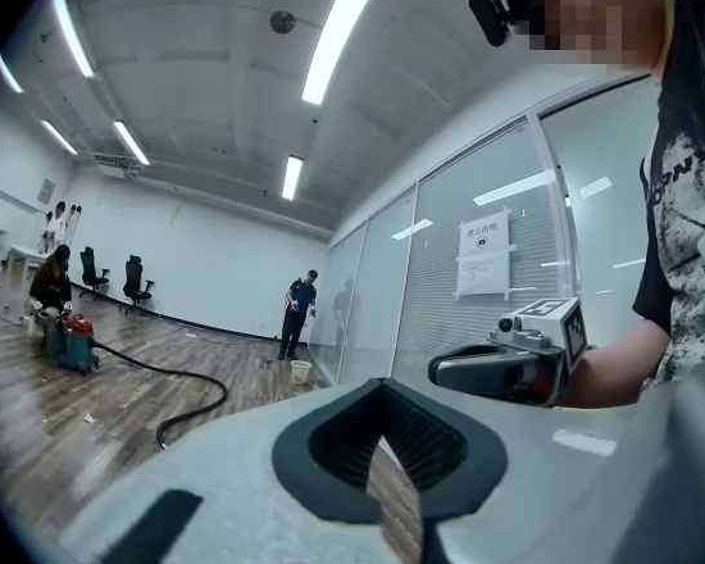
From the camera, how far is point (214, 241), in centimeters? Round it. Reply in plain English.
Point (214, 241) has a depth from the camera of 380 cm.
Find the distance between point (276, 339) and the camera. [centimeters] Round it. Reply in plain English.
The camera sees point (276, 339) at a depth of 414 cm.
am i right that point (255, 345) is further from camera than point (503, 273)
yes
Estimate the distance between the camera and point (277, 277). [centimeters] Round it. Reply in plain English.
Relative to the camera, point (277, 277) sits at a depth of 427 cm.
